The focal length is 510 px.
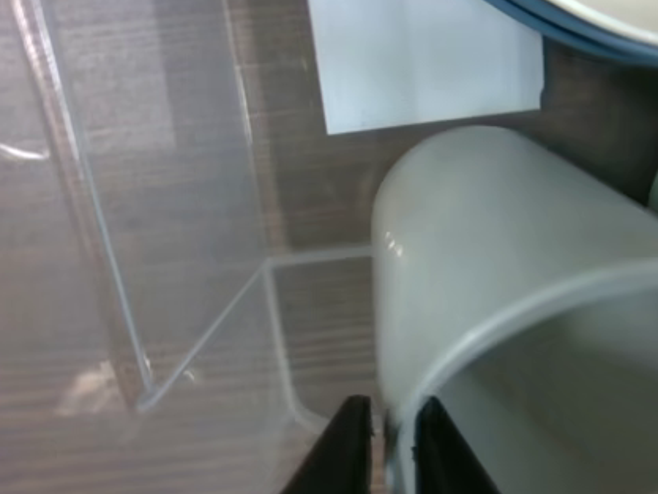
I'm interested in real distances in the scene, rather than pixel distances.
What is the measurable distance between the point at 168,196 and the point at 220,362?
65 millimetres

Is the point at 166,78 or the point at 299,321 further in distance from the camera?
the point at 299,321

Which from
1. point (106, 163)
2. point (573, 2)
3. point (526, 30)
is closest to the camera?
point (573, 2)

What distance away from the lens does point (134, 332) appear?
7.76 inches

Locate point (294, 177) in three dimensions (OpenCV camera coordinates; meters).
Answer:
(-0.011, -0.024, 0.176)

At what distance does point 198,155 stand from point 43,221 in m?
0.058

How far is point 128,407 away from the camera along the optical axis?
0.680ft

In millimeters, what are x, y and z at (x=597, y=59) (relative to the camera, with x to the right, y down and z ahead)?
(88, -62, 157)

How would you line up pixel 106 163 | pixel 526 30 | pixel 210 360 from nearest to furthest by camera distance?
pixel 526 30 < pixel 106 163 < pixel 210 360

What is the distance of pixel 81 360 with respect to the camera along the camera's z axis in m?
0.202

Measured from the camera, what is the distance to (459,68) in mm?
162

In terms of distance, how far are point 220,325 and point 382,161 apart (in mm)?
84

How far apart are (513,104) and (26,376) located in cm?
20.1

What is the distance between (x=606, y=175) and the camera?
169 millimetres

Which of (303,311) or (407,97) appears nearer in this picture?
(407,97)

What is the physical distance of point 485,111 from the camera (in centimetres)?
16.5

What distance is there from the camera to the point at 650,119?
0.532 ft

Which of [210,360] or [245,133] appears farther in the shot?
[210,360]

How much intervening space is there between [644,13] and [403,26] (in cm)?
7.6

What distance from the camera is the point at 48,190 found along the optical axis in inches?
7.16

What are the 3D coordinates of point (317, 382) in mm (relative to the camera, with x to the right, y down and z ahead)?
(-4, 52, 201)

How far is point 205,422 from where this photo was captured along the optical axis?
0.208 m

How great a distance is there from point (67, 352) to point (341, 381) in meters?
0.101
